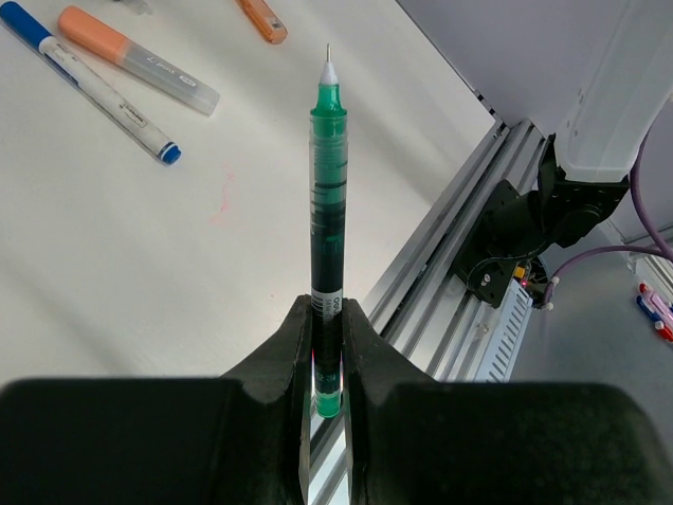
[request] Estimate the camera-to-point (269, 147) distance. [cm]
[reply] 36.5 cm.
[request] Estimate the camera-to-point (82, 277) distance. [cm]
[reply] 24.6 cm.
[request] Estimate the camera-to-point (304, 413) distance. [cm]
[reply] 9.9 cm.
